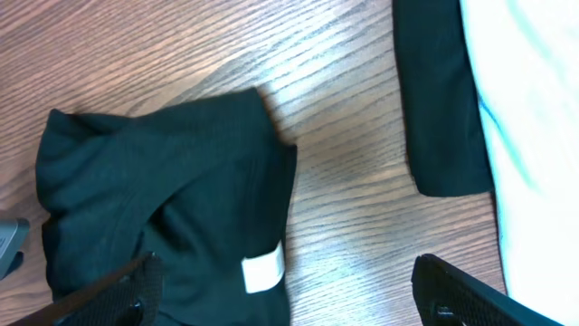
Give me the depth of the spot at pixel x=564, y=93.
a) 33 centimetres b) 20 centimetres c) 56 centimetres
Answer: b
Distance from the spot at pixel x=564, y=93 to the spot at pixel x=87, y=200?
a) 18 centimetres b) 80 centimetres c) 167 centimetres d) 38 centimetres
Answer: d
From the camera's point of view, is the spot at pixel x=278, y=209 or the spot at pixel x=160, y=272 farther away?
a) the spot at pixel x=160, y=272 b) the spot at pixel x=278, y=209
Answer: b
